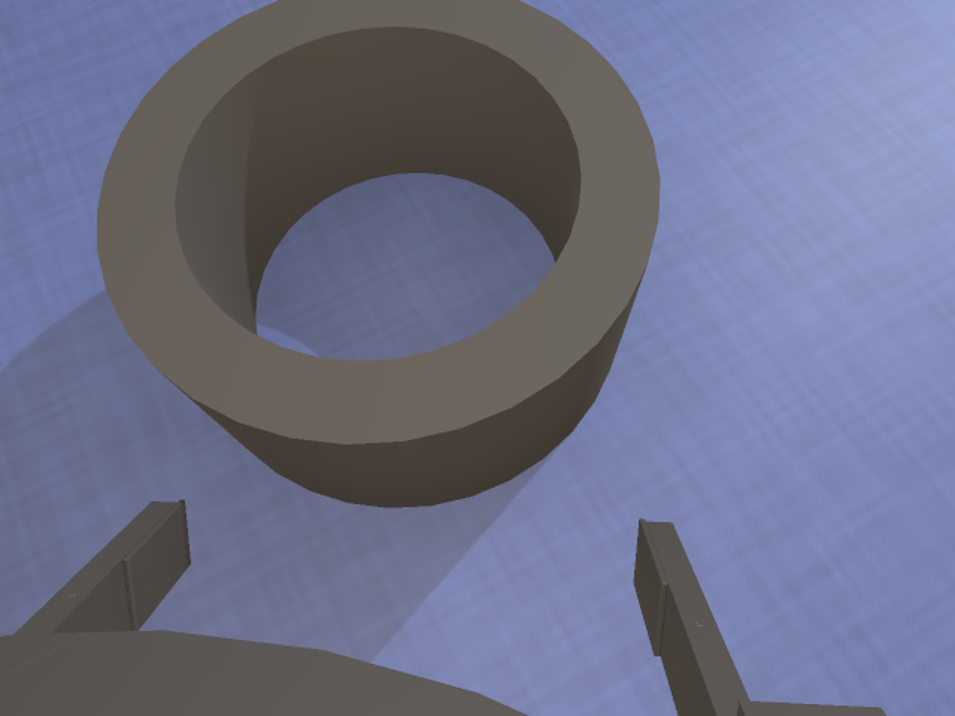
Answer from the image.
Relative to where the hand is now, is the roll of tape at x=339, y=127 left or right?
left

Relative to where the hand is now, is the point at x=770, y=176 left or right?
right

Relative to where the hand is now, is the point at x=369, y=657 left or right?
left

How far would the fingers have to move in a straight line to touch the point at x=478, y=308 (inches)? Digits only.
2.8

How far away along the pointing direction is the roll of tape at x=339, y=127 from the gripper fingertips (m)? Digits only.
0.071

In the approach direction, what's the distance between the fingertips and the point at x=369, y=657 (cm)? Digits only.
1.4

